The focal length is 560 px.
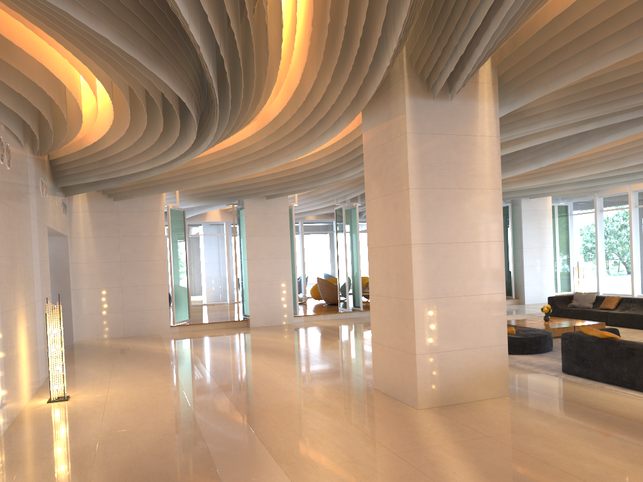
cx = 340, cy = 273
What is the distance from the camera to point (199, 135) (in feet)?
27.8

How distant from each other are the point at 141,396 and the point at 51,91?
404 cm

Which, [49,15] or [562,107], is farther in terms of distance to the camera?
[562,107]

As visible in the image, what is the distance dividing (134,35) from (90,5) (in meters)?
0.63

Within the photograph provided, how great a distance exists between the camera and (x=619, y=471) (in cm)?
431

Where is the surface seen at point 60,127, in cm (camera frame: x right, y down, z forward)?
(-456, -238, 906)

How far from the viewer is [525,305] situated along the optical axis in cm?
1805

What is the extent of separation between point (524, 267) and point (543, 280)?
894 mm

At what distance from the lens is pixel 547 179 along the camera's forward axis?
47.1 feet

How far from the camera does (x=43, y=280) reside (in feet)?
30.9

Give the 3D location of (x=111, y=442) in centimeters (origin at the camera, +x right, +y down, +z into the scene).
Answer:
(-230, 170, 559)

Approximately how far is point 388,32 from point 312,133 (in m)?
3.60

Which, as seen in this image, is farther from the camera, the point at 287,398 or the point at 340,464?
the point at 287,398

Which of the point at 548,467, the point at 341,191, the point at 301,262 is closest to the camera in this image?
the point at 548,467

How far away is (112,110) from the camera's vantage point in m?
8.04

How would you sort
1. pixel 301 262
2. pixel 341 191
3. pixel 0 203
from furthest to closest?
pixel 301 262 > pixel 341 191 > pixel 0 203

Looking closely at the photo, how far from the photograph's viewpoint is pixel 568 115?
7.58m

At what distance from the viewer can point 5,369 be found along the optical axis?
250 inches

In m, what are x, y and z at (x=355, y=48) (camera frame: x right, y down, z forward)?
(0.14, -2.13, 5.28)

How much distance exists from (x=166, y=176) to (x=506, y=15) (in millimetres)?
9482

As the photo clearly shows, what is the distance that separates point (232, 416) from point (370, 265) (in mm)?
2582

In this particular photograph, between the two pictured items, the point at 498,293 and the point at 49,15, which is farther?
the point at 498,293

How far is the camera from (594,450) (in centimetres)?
477
